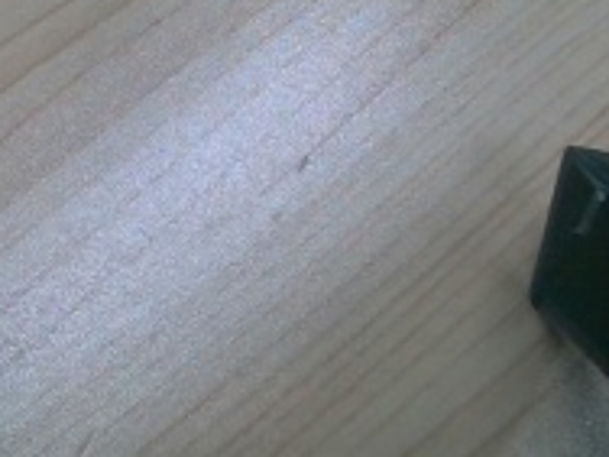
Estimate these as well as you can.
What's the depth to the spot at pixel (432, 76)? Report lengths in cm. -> Estimated at 11.8 centimetres.
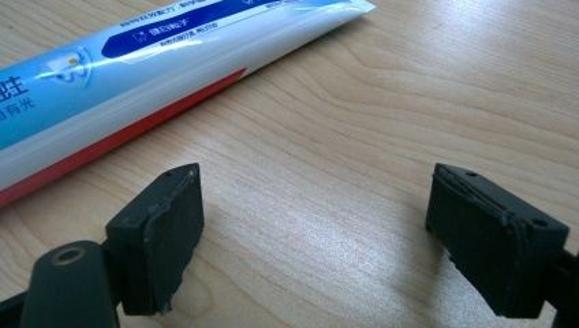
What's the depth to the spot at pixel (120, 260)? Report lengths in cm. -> Estimated at 6.0 centimetres.
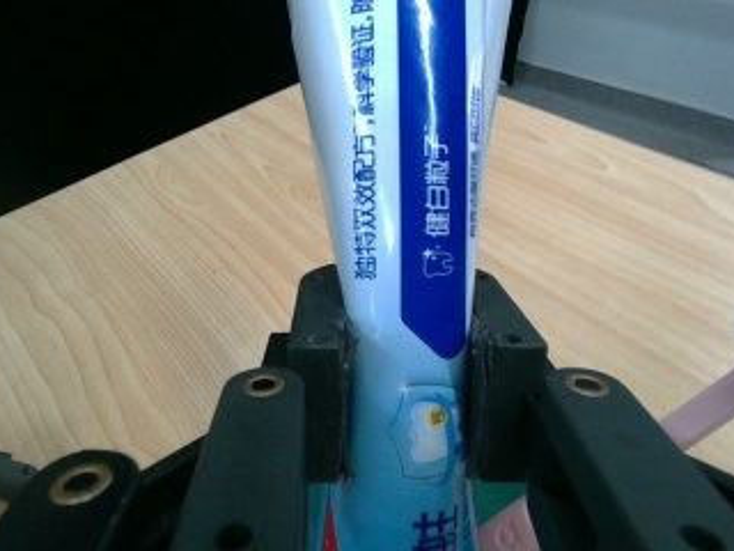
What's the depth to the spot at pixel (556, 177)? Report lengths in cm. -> Estimated at 34.7 centimetres.
